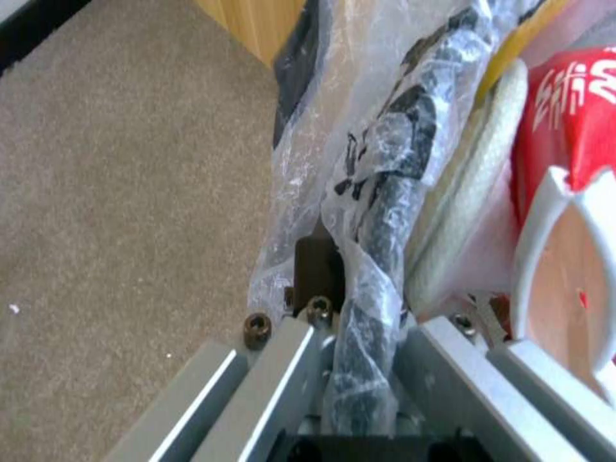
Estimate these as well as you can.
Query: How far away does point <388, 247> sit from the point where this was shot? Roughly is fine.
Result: About 9 cm.
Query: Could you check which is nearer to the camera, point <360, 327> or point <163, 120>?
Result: Looks like point <360, 327>.
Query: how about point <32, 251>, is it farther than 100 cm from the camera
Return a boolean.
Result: False
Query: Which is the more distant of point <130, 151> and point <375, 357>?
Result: Point <130, 151> lies farther out.
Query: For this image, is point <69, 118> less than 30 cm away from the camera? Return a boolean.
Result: False
